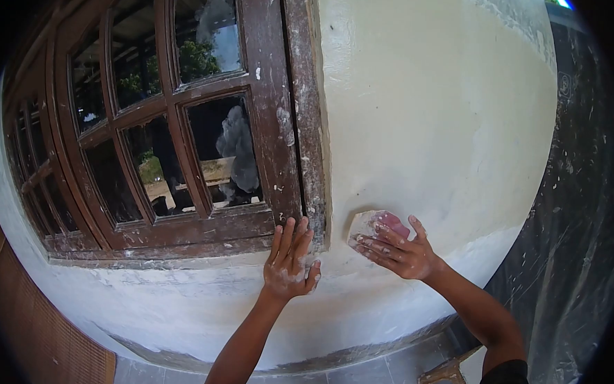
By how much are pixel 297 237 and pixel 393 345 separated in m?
1.100

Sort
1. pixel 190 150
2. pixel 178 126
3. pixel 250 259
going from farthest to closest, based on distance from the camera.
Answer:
1. pixel 250 259
2. pixel 190 150
3. pixel 178 126

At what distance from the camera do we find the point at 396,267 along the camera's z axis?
1.038ft

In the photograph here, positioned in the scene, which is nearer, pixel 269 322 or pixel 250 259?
pixel 269 322

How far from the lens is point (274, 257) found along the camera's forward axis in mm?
363

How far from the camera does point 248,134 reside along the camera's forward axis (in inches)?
12.45

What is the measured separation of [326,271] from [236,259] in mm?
189

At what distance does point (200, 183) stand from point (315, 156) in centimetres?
20.2

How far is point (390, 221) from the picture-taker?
0.316 m

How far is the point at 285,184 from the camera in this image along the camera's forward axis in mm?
353

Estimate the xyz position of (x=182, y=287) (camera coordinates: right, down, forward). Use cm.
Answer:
(-29.1, 22.1, 40.1)

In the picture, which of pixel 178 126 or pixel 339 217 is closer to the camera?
pixel 178 126

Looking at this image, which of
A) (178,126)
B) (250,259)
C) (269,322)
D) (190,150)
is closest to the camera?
(178,126)

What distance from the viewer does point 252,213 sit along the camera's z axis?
373mm

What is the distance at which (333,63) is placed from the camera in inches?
9.44

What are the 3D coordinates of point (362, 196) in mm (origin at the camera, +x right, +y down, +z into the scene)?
(93, 7, 347)

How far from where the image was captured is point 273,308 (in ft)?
1.136

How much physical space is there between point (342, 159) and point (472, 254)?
591 millimetres

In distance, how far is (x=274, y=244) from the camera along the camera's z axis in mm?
365

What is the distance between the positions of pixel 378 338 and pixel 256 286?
28.89 inches

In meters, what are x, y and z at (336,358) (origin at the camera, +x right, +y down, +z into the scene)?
(0.155, 0.850, 0.843)

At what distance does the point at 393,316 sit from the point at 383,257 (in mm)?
505
